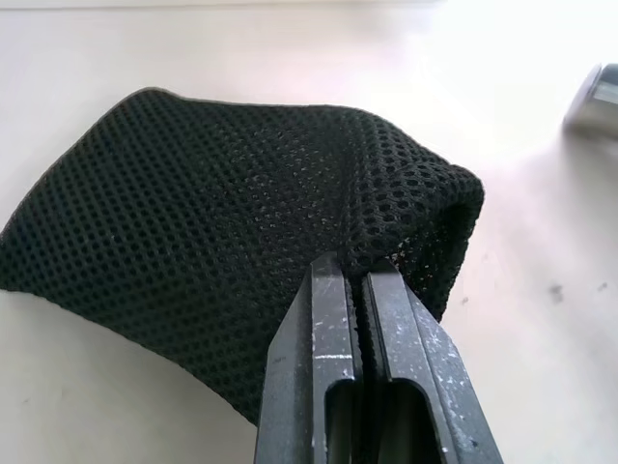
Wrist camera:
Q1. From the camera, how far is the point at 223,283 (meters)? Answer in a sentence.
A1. The point at 223,283 appears at a camera distance of 0.100 m.

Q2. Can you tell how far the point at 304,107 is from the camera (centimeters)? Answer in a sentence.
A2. The z-distance from the camera to the point at 304,107 is 12.6 cm.

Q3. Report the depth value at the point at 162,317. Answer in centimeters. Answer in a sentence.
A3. The point at 162,317 has a depth from the camera of 10.2 cm.

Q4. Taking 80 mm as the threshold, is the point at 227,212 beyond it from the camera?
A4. yes

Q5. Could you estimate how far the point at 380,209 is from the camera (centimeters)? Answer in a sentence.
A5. Relative to the camera, the point at 380,209 sits at a depth of 8.5 cm.

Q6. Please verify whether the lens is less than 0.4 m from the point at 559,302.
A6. yes

